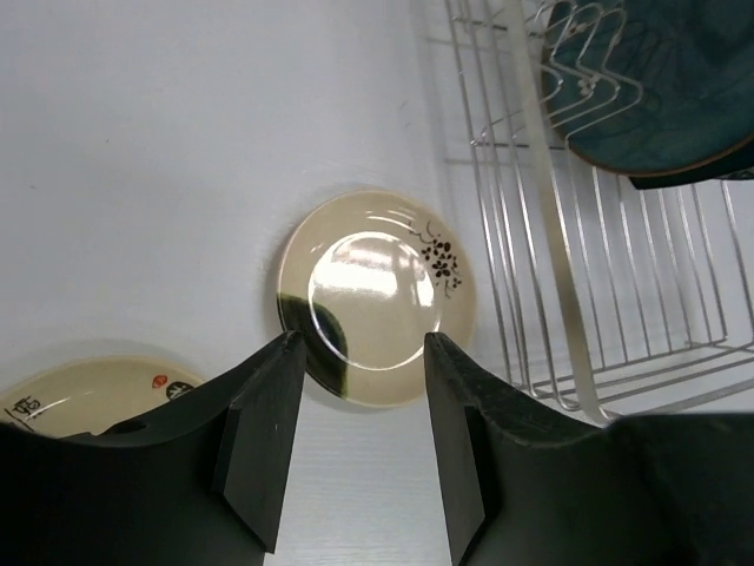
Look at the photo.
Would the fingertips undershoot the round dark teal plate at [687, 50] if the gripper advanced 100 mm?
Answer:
yep
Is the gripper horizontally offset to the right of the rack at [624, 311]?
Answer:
nope
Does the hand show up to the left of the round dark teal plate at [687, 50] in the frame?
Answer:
yep
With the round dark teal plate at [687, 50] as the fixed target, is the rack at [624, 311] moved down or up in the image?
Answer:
up
